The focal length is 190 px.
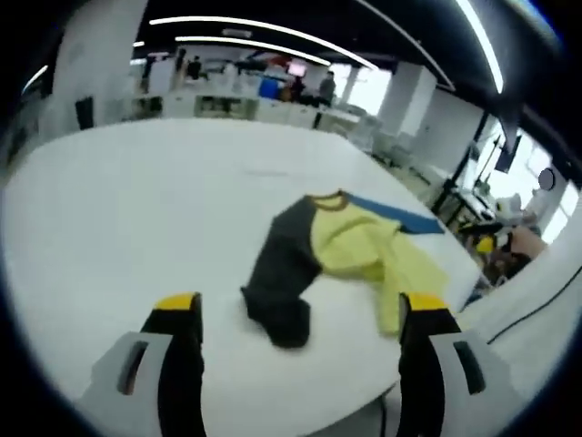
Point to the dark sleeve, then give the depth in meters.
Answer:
[282,273], 0.294 meters

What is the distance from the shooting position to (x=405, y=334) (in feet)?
0.23

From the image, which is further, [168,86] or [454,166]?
[454,166]

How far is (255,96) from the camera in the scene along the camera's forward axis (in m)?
2.06

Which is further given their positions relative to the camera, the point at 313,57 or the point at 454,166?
the point at 313,57

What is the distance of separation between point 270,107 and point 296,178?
1.94 meters

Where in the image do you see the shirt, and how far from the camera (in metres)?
(350,240), 0.403 metres

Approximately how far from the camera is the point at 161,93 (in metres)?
1.44

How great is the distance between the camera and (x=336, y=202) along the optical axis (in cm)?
51.5

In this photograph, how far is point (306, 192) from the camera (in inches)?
20.33

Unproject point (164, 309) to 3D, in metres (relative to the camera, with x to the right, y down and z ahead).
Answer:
(-0.072, 0.052, 0.075)

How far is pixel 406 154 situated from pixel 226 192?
3.50m

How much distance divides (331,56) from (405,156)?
15.474 ft

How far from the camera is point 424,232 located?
0.54 metres

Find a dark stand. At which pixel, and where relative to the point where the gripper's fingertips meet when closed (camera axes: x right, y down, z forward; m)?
(454, 182), offset (0.799, -0.209, 0.625)

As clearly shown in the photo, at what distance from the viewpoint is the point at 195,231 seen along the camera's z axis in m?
0.31

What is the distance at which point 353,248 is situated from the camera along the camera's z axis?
0.39 meters

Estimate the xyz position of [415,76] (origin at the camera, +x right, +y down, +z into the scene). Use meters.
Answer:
(2.476, -2.932, 2.783)

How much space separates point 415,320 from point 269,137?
0.86 meters

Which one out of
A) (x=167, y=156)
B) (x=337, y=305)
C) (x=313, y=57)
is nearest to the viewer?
(x=337, y=305)
